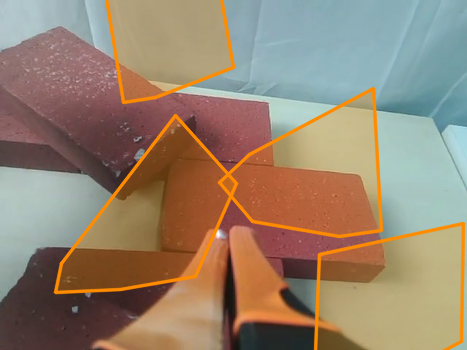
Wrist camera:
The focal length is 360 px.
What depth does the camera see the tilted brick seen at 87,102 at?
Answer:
40.1 centimeters
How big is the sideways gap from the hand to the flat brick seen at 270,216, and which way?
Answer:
right 4.5 centimeters
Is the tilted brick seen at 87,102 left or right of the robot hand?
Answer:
left
